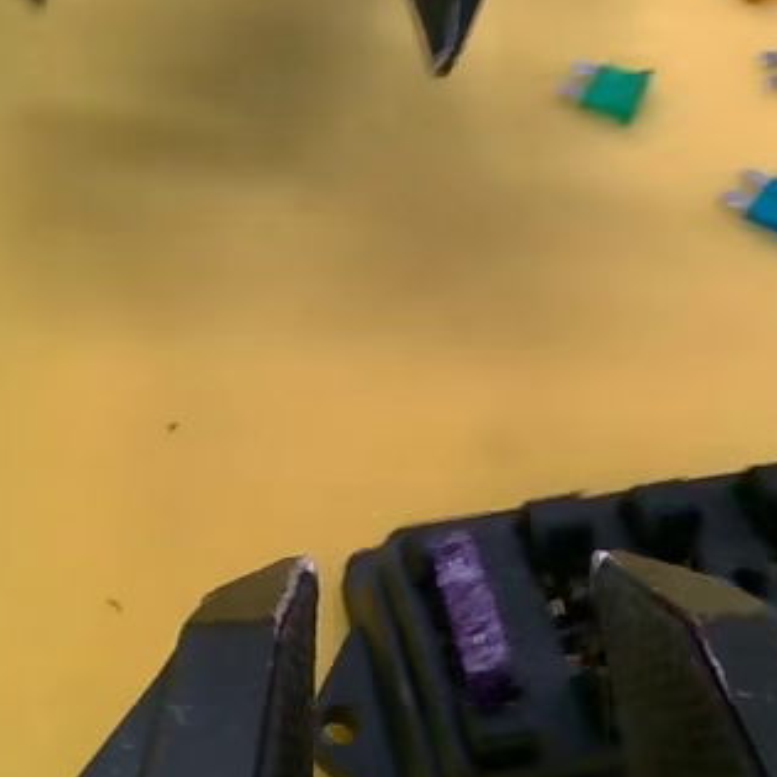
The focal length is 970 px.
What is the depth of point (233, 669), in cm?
7.3
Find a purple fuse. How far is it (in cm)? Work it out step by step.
Location: (467, 615)
Edges: (448, 535), (498, 701)
Size in pixels = sqrt((498 - 448)^2 + (701 - 535)^2) = 173 px
Actual size ≈ 2.3 cm
Distance = focal length * actual size / size in pixels = 970 * 2.3 / 173 = 12.9 cm
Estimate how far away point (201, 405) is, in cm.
16.9
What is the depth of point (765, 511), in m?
0.138
